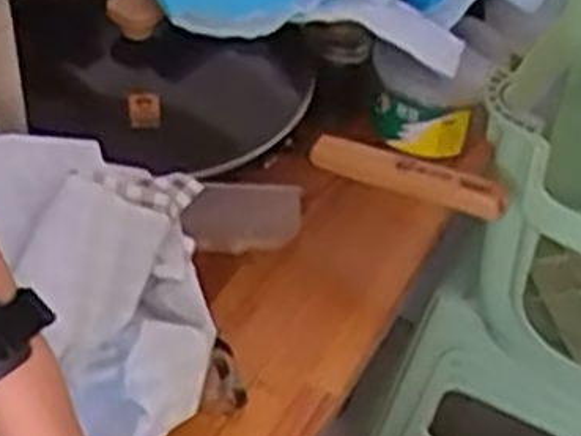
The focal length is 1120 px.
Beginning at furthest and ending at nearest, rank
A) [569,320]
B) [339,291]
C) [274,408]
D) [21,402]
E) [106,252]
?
[569,320], [339,291], [274,408], [106,252], [21,402]

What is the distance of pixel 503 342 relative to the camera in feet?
3.68

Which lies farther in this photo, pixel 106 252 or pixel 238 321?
pixel 238 321

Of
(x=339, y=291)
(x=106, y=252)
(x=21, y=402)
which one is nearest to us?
(x=21, y=402)

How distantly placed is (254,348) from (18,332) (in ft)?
1.45

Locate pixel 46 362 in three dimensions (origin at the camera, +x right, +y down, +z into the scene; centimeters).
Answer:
(-11.5, 6.8, 52.2)

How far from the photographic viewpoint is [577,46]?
44.53 inches

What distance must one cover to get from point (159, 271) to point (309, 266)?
8.33 inches

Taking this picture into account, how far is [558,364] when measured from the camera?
108.0cm

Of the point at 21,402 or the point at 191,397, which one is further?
the point at 191,397

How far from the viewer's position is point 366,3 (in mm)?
1060

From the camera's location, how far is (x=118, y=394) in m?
0.79

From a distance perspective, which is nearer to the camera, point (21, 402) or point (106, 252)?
point (21, 402)

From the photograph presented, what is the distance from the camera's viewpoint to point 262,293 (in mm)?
982

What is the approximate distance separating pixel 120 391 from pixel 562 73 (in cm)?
59.3

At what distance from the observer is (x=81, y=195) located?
801 mm

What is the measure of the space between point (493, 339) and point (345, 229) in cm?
21.1

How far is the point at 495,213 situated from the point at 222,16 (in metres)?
0.30

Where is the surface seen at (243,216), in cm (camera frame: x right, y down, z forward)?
(-4.1, -0.1, 98.4)

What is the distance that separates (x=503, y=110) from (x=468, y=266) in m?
0.28

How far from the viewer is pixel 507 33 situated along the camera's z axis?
1.16 meters

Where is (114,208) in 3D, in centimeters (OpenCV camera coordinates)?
(-12.6, -0.7, 79.9)

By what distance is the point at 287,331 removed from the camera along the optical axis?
95.6cm
